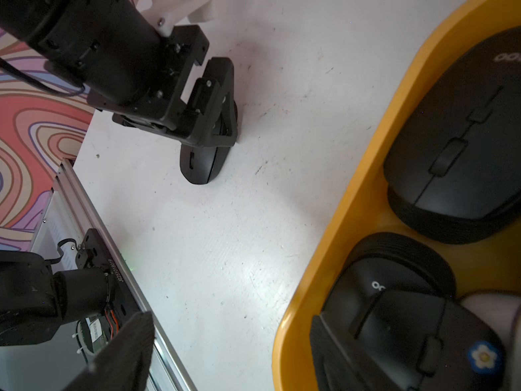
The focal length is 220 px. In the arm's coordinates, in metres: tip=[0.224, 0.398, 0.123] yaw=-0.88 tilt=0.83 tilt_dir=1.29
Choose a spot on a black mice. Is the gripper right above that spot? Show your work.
Black mice: at (478, 147)
Spot straight below the gripper: (308, 287)
Error right in the image ≈ 0.095 m
Error up in the image ≈ 0.073 m
Image right, in the arm's axes = (cos(yaw), sin(yaw)) = (cos(-0.88), sin(-0.88)) = (0.637, -0.771)
Image up, in the arm's axes = (-sin(yaw), cos(yaw)) = (0.771, 0.637)
Move = error right * image right + error up * image up = 0.095 * (0.637, -0.771) + 0.073 * (0.771, 0.637) = (0.117, -0.027) m
Target = tip + move = (0.224, 0.398) + (0.117, -0.027) = (0.341, 0.371) m
Distance to move = sqrt(0.117^2 + (-0.027)^2) = 0.120 m
Lined up (within 0.02 m)? 0.120 >= 0.02, so no
